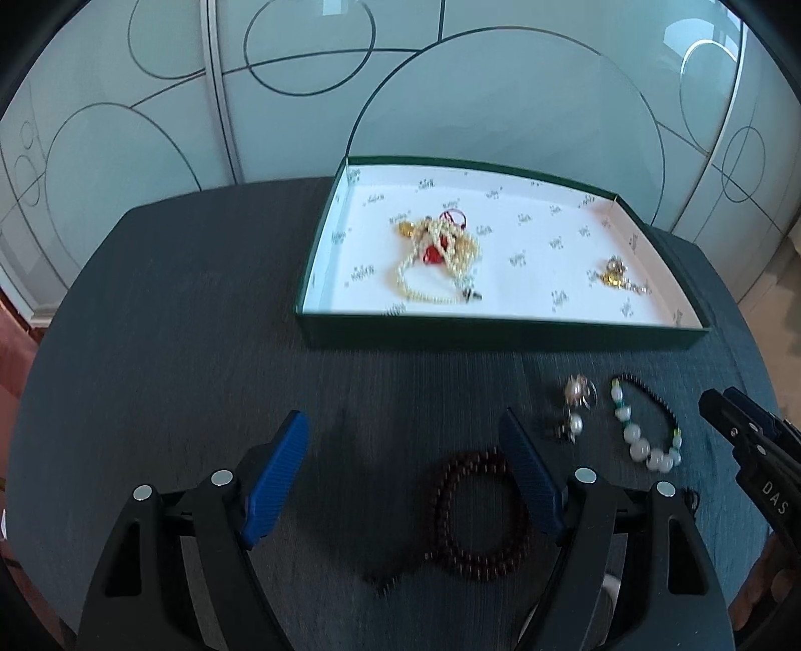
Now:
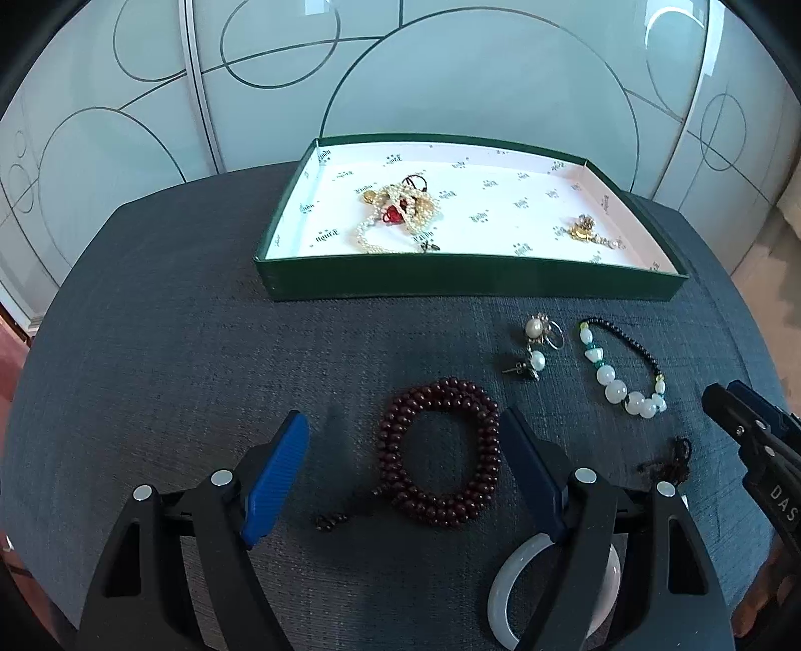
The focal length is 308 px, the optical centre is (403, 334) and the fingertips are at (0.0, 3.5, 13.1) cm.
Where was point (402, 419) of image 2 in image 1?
[452, 487]
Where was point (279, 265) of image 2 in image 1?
[320, 318]
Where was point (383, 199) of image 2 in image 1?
[421, 233]
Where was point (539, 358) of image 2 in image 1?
[577, 422]
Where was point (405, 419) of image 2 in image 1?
[455, 488]
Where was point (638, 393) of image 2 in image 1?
[658, 450]
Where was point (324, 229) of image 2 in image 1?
[359, 264]
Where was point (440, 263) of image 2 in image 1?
[484, 323]
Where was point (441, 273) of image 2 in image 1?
[484, 331]
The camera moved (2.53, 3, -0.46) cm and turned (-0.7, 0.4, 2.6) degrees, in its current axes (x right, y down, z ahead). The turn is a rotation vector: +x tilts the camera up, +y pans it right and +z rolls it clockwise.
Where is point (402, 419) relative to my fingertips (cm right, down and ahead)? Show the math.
In image 1: (452, 487)
Lens distortion: too large to triangulate
Depth by eye ≈ 13.8 cm
Right of the camera = (x - centre x) × depth / focal length = (402 - 403) × 13.8 / 308 = 0.0 cm
Down from the camera = (y - centre y) × depth / focal length = (419 - 334) × 13.8 / 308 = 3.8 cm
Offset = (right, down, depth) - fingertips = (0.0, 3.8, 13.8) - (0.0, 3.5, 13.1) = (0.0, 0.3, 0.7) cm
Would the fingertips close on that exact spot? maybe
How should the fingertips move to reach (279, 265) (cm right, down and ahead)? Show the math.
In image 1: (320, 318)
Lens distortion: too large to triangulate
Depth by eye ≈ 15.6 cm
Right of the camera ≈ -6.8 cm
Down from the camera ≈ -3.8 cm
Offset = (right, down, depth) - fingertips = (-6.8, -3.8, 15.6) - (0.0, 3.5, 13.1) = (-6.8, -7.3, 2.5) cm
Would the fingertips close on that exact spot? no
